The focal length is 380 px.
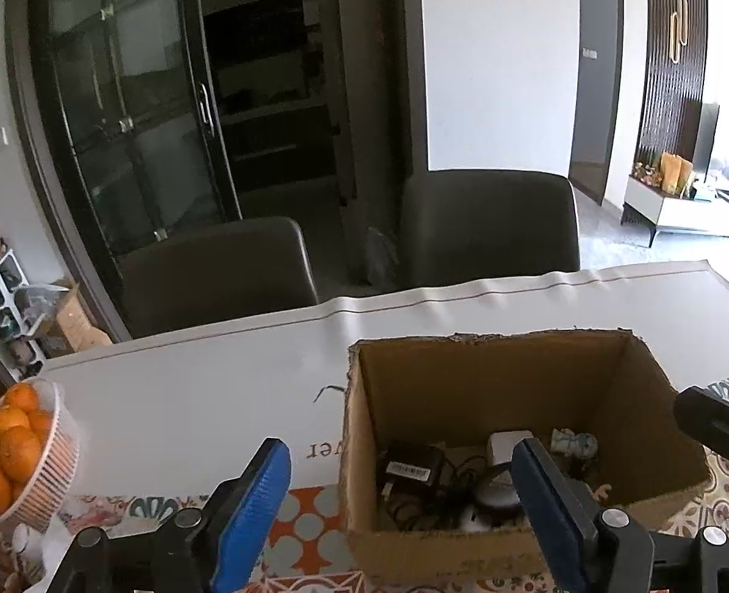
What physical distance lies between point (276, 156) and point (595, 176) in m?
2.927

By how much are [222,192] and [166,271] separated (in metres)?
0.872

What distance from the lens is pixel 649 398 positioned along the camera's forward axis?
225mm

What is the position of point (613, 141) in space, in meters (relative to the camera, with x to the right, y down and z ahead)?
(1.838, -1.269, 2.235)

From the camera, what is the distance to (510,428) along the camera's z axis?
0.326 meters

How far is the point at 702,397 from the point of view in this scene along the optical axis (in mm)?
91

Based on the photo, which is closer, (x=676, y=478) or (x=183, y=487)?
(x=676, y=478)

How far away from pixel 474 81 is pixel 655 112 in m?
1.856

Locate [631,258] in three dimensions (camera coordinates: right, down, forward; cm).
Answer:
(167.8, -30.4, 194.4)

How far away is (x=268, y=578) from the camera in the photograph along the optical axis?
263 mm

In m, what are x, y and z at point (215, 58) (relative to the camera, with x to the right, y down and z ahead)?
(-1.281, -2.033, 2.520)

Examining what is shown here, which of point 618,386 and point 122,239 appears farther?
point 122,239

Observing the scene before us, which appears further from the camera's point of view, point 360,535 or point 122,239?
point 122,239

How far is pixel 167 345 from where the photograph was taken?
0.553 m

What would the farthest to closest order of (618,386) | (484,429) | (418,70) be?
(418,70), (484,429), (618,386)

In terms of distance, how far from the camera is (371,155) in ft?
4.837

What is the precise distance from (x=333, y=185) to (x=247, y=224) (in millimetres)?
2655

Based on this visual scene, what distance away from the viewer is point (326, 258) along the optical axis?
2.124 metres

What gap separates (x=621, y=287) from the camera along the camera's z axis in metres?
0.539

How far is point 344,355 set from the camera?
0.487 metres

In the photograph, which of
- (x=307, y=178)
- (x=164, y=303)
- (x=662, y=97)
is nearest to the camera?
(x=164, y=303)

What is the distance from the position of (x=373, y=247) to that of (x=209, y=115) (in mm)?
904

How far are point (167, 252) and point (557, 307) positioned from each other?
65.0 cm
